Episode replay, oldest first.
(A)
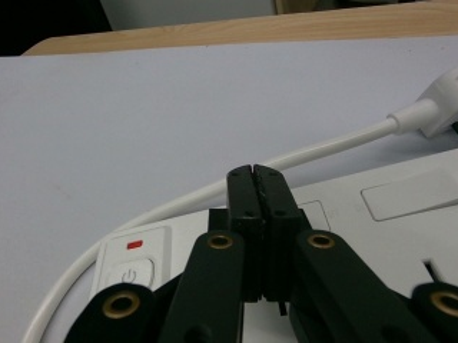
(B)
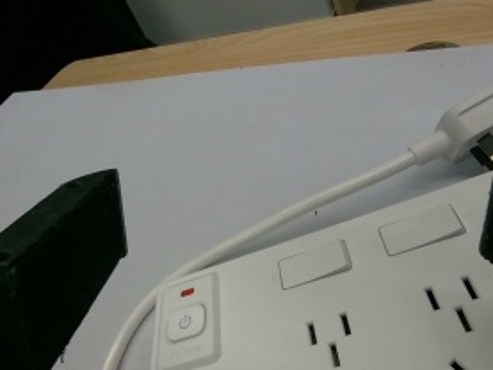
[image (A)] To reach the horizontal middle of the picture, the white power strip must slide left.
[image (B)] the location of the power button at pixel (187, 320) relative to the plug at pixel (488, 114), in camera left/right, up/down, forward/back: 12.7 centimeters to the left, 8.7 centimeters down and 0.2 centimeters back
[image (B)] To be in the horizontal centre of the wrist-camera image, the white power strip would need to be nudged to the left.
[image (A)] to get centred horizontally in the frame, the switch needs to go left.
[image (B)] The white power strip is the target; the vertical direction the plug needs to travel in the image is down.
